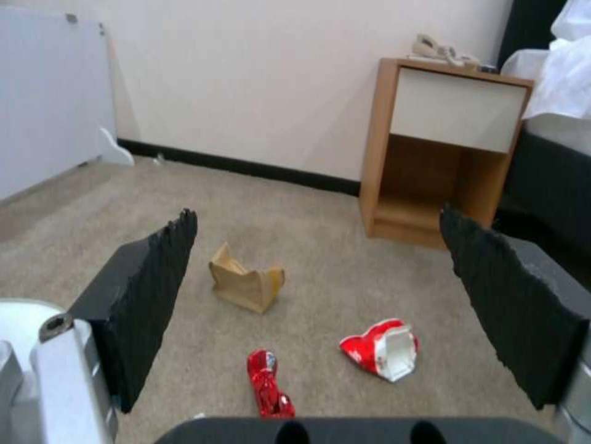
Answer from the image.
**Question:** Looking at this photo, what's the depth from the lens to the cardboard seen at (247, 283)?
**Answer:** 67.5 cm.

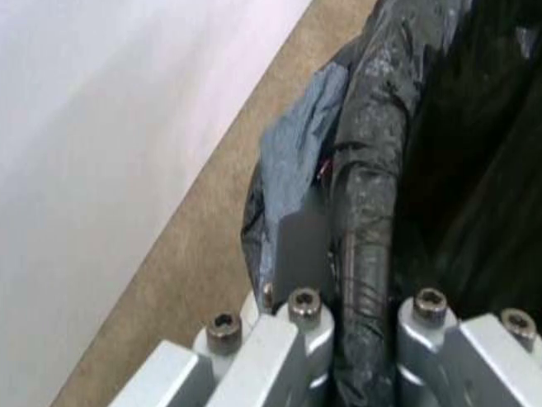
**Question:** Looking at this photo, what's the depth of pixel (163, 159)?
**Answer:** 45.8 cm.

